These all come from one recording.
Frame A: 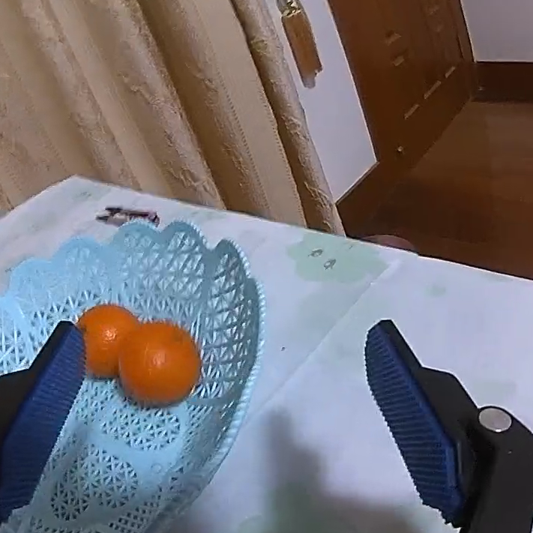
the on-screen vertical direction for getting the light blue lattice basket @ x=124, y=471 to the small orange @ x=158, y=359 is up
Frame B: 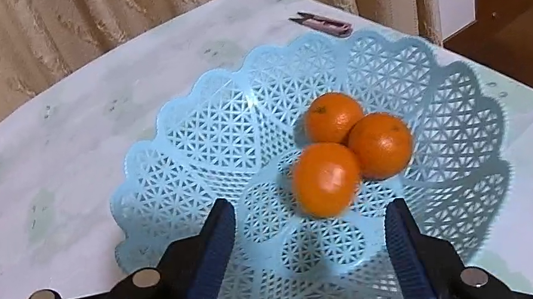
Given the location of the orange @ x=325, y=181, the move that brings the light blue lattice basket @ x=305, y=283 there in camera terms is 0.011 meters right, 0.052 meters up and 0.016 meters forward.
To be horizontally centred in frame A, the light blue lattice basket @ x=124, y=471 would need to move right.
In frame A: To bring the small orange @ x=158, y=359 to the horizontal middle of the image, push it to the right.
